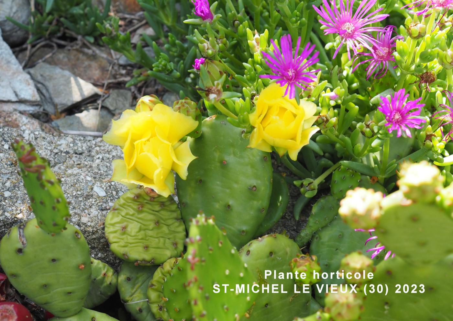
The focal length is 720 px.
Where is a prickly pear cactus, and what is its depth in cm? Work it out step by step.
Position in the image: (227, 180)
Edge pixels: (211, 116), (241, 246)
Size in the image = √((241 − 211)² + (246 − 116)²) = 133 px
True size ≈ 10.9 cm
Depth = focal length × true size / size in the image = 720 × 10.9 / 133 = 59.0 cm
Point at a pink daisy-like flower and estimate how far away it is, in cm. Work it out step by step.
Position in the image: (291, 65)
Edge pixels: (280, 38), (304, 89)
Size in the image = √((304 − 280)² + (89 − 38)²) = 56 px
True size ≈ 4.1 cm
Depth = focal length × true size / size in the image = 720 × 4.1 / 56 = 52.7 cm
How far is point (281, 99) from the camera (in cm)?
52.9
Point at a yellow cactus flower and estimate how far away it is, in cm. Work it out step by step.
Position in the image: (151, 148)
Edge pixels: (131, 188), (167, 106)
Size in the image = √((167 − 131)² + (188 − 106)²) = 90 px
True size ≈ 6.9 cm
Depth = focal length × true size / size in the image = 720 × 6.9 / 90 = 55.2 cm
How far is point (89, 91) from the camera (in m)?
0.79
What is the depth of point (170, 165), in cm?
55.9
